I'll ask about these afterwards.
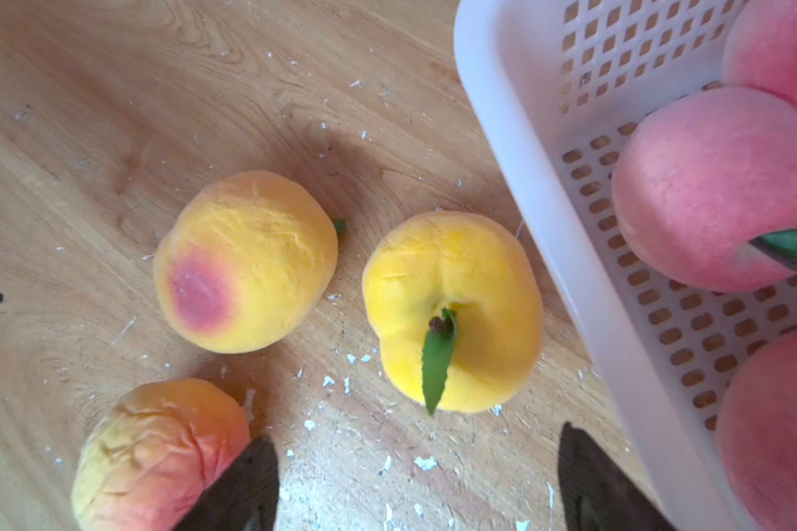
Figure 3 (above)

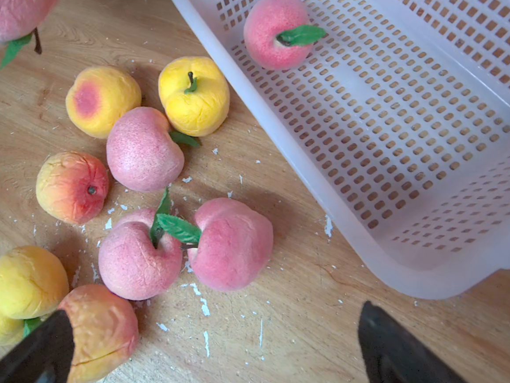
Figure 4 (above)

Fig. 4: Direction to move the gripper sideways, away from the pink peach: right.
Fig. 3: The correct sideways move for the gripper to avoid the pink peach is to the left.
